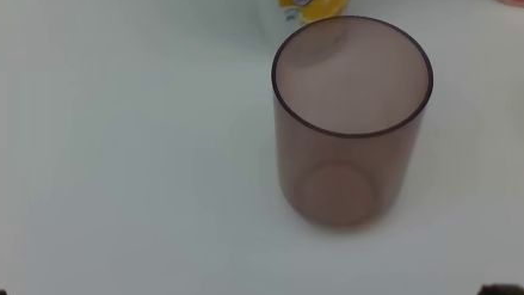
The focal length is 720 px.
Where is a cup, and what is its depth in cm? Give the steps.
Location: (351, 123)
Edge pixels: (307, 220), (370, 18)
Size in pixels = √((370 - 307)² + (220 - 18)²) = 212 px
True size ≈ 11.2 cm
Depth = focal length · true size / size in pixels = 720 · 11.2 / 212 = 38.0 cm
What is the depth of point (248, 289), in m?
0.37
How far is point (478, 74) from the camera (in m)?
0.45
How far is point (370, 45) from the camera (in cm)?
34.9
